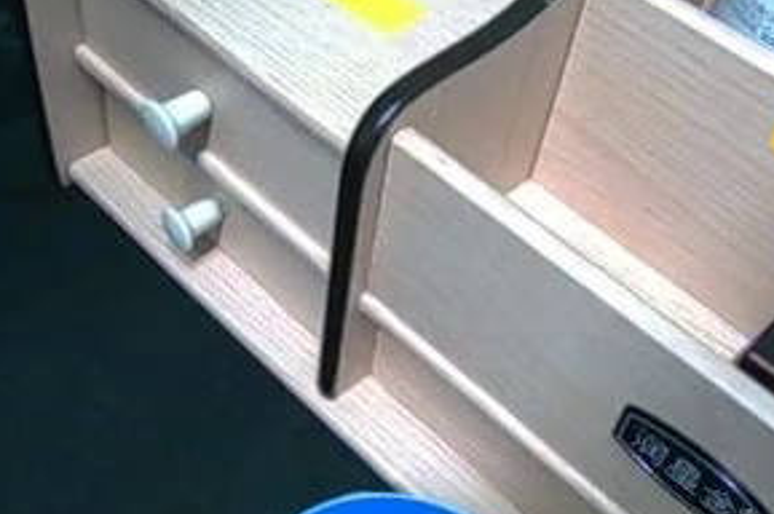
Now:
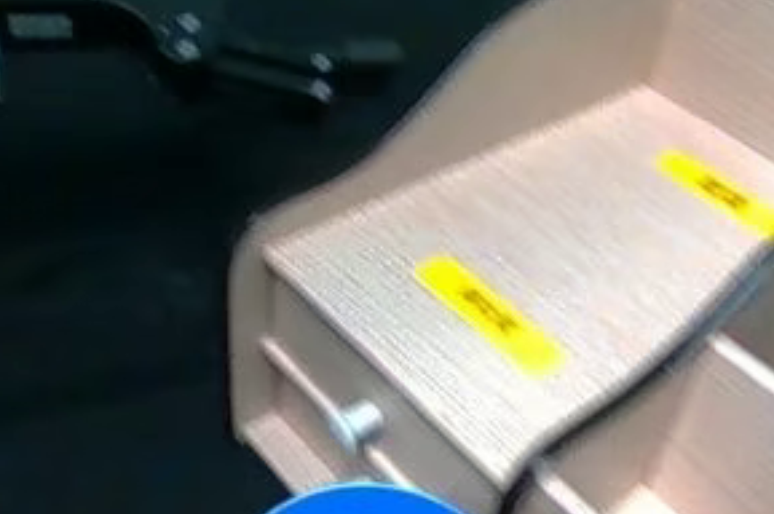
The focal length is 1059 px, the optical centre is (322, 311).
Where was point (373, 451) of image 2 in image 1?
[205, 153]
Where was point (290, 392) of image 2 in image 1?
[114, 109]
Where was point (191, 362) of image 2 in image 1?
[8, 103]
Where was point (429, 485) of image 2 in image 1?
[276, 188]
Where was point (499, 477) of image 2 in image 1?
[343, 140]
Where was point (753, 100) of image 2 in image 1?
out of view
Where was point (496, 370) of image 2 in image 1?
[342, 30]
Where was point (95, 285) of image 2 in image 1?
out of view
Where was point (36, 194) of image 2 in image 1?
out of view
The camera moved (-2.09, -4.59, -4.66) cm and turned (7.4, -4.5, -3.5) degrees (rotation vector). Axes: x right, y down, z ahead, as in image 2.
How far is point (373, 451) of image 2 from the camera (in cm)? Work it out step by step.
Same point in image 1: (205, 153)
Lens distortion: small
Without the rotation = (205, 153) rotated by (-7.4, 4.5, 3.5) degrees = (295, 287)
Disparity in y = 287 - 451 = -164 px
Pixels from centre = 287 - 311 = -24 px
Depth = (focal length × move down - pixels from centre × move ahead) / disparity = (1059 × (-4.59) - (-24) × (-4.66)) / (-164) = (-4860.81 - 111.84) / (-164) = -4972.65 / (-164) = 30.3 cm
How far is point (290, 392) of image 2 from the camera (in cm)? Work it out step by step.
Same point in image 1: (114, 109)
Lens distortion: small
Without the rotation = (114, 109) rotated by (-7.4, 4.5, 3.5) degrees = (210, 240)
Disparity in y = 240 - 392 = -152 px
Pixels from centre = 240 - 311 = -71 px
Depth = (focal length × move down - pixels from centre × move ahead) / disparity = (1059 × (-4.59) - (-71) × (-4.66)) / (-152) = (-4860.81 - 330.86) / (-152) = -5191.67 / (-152) = 34.2 cm
